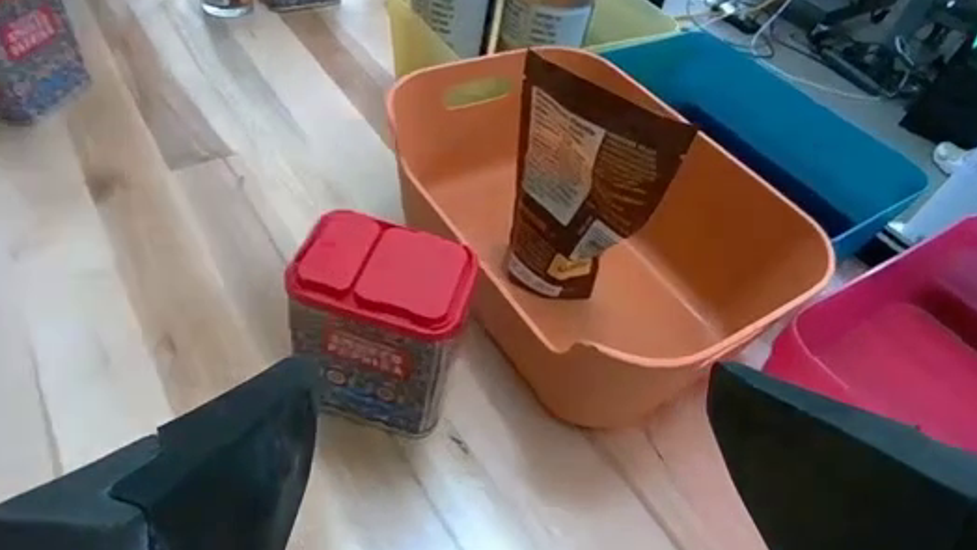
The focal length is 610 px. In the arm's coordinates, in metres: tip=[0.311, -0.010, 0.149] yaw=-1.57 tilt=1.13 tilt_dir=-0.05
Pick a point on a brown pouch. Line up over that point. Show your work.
Brown pouch: at (582, 176)
Spot straight below the gripper: below the image
Gap right in the image ≈ 0.050 m
Gap up in the image ≈ 0.161 m
Image right, in the arm's axes = (cos(yaw), sin(yaw)) = (cos(-1.57), sin(-1.57)) = (0.001, -1.000)
Image up, in the arm's axes = (-sin(yaw), cos(yaw)) = (1.000, 0.001)
Move = gap right · image right + gap up · image up = 0.050 · (0.001, -1.000) + 0.161 · (1.000, 0.001) = (0.161, -0.050) m
Target = tip + move = (0.311, -0.010) + (0.161, -0.050) = (0.472, -0.060) m
Length of the move = √(0.161² + (-0.050)²) = 0.169 m
Lined up already (within 0.02 m)? 0.169 ≥ 0.02, so no
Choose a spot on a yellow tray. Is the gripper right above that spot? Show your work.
Yellow tray: at (416, 25)
Spot straight below the gripper: below the image
Gap right in the image ≈ -0.034 m
Gap up in the image ≈ 0.325 m
Image right, in the arm's axes = (cos(yaw), sin(yaw)) = (cos(-1.57), sin(-1.57)) = (0.001, -1.000)
Image up, in the arm's axes = (-sin(yaw), cos(yaw)) = (1.000, 0.001)
Move = gap right · image right + gap up · image up = -0.034 · (0.001, -1.000) + 0.325 · (1.000, 0.001) = (0.325, 0.034) m
Target = tip + move = (0.311, -0.010) + (0.325, 0.034) = (0.636, 0.024) m
Length of the move = √(0.325² + 0.034²) = 0.327 m
Lined up (within 0.02 m)? 0.327 ≥ 0.02, so no
